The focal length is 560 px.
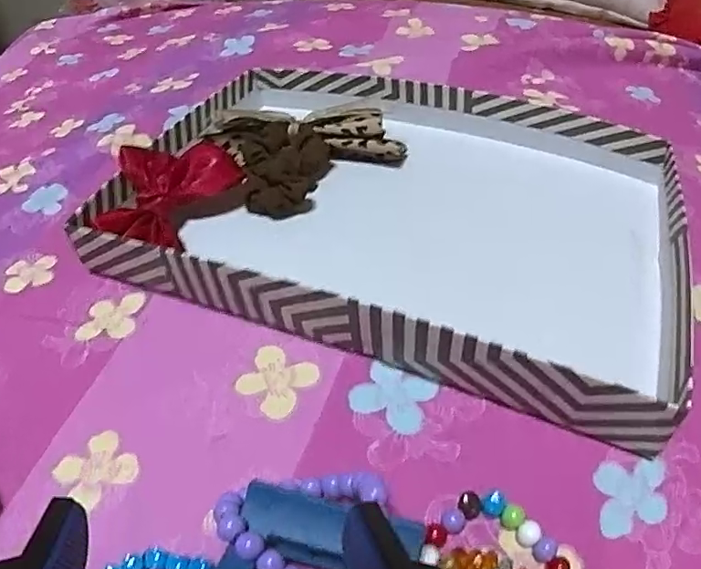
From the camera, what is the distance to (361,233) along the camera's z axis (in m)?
0.324

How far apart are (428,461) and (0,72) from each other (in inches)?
31.20

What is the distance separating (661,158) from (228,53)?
0.457 m

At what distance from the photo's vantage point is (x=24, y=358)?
0.886 feet

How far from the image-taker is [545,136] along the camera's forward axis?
14.72 inches

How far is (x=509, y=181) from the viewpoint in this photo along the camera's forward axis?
14.01 inches

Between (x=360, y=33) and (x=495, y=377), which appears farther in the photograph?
(x=360, y=33)

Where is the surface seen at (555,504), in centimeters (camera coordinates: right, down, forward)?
(8.6, 8.2, 20.1)

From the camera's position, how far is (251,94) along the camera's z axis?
17.24 inches

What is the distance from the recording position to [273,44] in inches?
23.42

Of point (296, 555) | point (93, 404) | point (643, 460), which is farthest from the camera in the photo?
point (93, 404)

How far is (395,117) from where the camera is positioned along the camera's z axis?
416 millimetres

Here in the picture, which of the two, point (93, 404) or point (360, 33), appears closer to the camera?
point (93, 404)

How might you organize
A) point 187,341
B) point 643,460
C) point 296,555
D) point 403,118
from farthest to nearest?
point 403,118, point 187,341, point 643,460, point 296,555

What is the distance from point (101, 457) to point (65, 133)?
387 mm

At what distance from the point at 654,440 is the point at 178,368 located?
0.726 ft

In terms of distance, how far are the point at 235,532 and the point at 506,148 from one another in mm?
321

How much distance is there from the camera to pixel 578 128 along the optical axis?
0.359 meters

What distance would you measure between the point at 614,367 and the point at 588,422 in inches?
1.84

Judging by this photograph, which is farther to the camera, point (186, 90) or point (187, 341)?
point (186, 90)

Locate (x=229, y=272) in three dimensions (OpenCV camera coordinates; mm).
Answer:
(-55, -6, 254)

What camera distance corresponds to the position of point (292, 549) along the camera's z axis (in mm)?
173

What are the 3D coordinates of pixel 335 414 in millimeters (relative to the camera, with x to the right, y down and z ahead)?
(-6, 56, 237)
